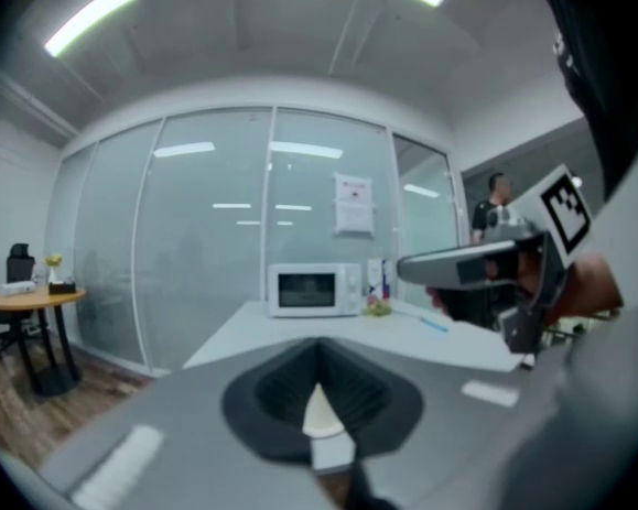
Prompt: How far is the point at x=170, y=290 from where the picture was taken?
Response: 0.917 m

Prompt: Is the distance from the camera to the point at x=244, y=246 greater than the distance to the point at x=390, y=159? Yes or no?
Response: No

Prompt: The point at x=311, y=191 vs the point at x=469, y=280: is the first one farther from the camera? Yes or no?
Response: Yes

